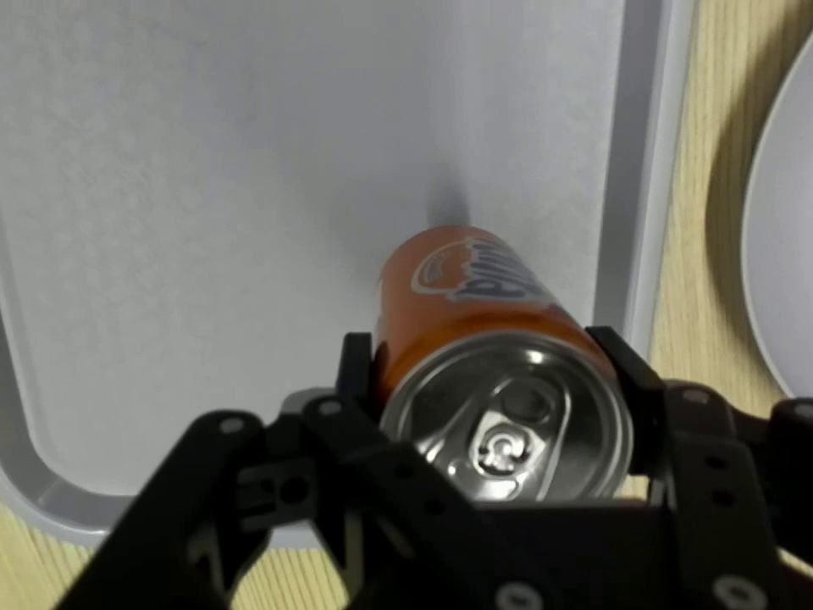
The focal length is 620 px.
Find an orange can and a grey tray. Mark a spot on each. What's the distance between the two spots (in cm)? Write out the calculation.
Orange can: at (500, 396), depth: about 13.8 cm
Grey tray: at (176, 159), depth: about 25.7 cm
Gap in the image plane: about 13.4 cm
Depth gap = 25.7 - 13.8 = 11.9 cm
Distance = sqrt(gap in the image plane^2 + depth gap^2) = sqrt(13.4^2 + 11.9^2) = 17.9 cm
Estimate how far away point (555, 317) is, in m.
0.141
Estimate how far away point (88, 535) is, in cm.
30.3
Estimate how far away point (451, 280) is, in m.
0.165
